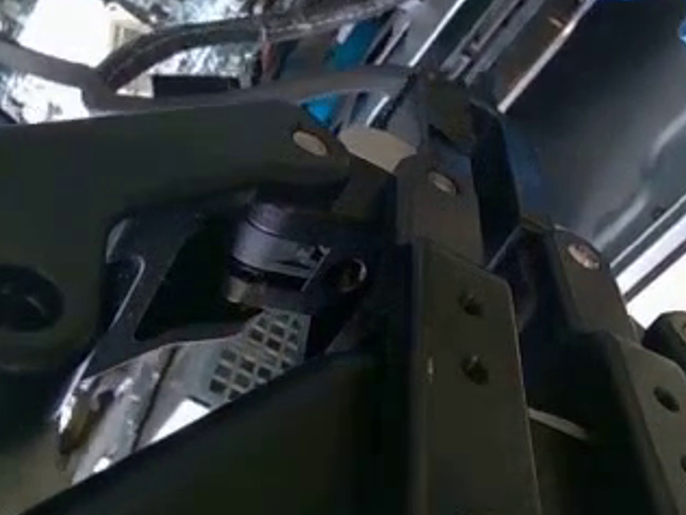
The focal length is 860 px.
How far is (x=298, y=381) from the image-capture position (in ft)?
0.274

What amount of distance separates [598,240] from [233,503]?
17.6 centimetres

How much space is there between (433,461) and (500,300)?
0.028 meters

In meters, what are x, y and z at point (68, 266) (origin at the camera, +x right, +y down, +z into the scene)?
(-0.023, 0.001, 0.076)

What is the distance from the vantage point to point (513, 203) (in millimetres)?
133

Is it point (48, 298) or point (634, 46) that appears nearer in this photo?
point (48, 298)

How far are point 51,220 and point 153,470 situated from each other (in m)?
0.025

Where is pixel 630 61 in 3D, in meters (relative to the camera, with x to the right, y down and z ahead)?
(0.089, -0.060, 0.253)

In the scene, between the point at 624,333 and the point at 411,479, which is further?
the point at 624,333

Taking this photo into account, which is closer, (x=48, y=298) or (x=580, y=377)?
(x=48, y=298)

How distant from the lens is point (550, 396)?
104 mm

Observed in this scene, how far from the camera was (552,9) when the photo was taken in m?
0.179

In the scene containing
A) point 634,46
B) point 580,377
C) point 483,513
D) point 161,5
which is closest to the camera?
point 483,513

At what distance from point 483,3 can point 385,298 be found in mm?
111

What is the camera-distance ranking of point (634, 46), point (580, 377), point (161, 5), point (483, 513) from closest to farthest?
point (483, 513) < point (580, 377) < point (634, 46) < point (161, 5)

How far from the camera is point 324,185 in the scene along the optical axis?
0.105 metres

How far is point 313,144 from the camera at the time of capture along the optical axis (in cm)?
11.1

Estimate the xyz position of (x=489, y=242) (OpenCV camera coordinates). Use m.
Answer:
(0.023, -0.002, 0.131)

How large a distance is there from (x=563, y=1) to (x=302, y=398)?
128 mm

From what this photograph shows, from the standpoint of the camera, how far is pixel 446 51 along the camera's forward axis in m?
0.194

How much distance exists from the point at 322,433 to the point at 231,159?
35 millimetres

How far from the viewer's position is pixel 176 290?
10.4 cm

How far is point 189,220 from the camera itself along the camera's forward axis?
0.315 ft
